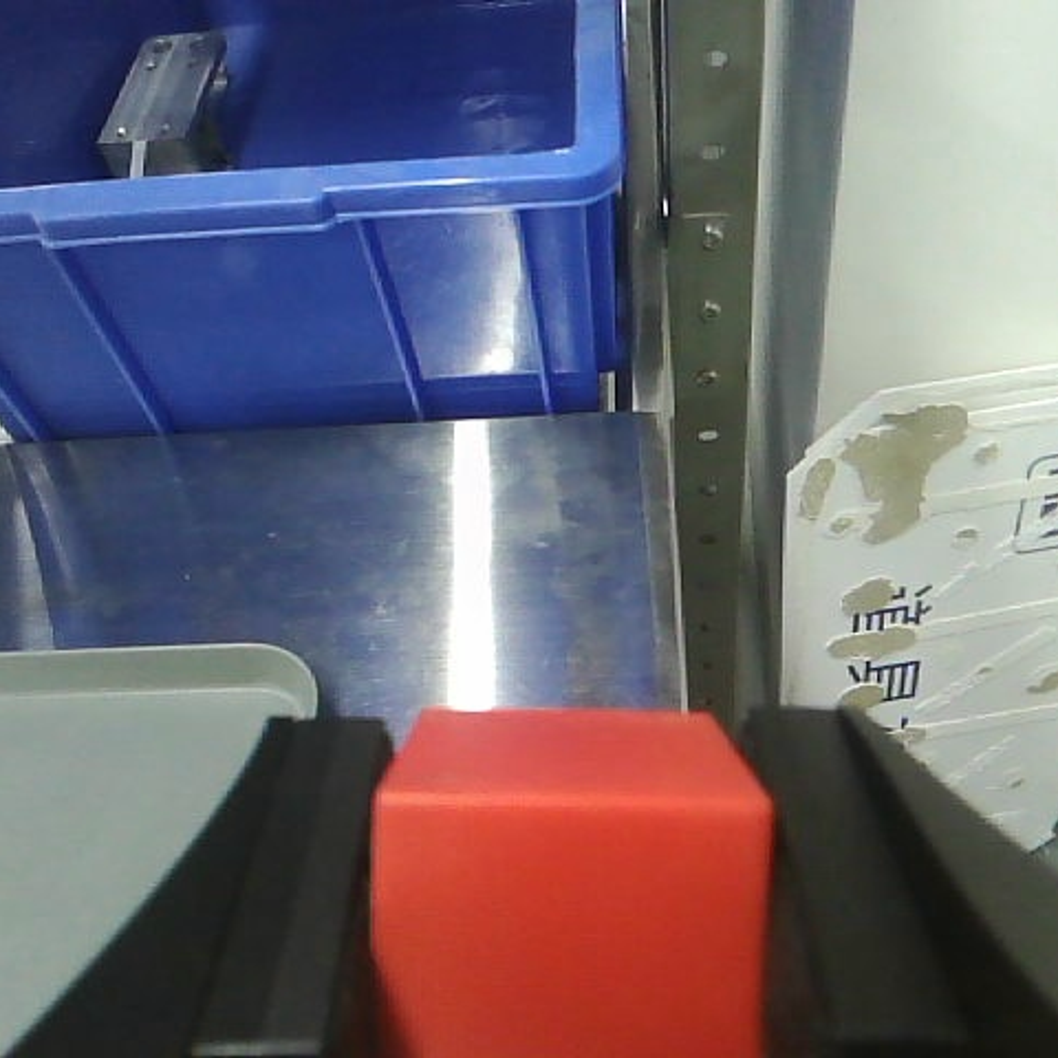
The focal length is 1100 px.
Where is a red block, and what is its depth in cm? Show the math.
Location: (569, 876)
Edges: (373, 883), (768, 883)
Apparent span = 768 - 373 = 395 px
Actual span ≈ 3.3 cm
Depth = focal length · actual span / apparent span = 1100 · 3.3 / 395 = 9.2 cm
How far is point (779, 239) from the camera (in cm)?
81.4
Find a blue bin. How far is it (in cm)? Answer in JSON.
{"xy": [402, 247], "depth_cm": 47.8}
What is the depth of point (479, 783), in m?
0.091
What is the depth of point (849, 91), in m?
0.664
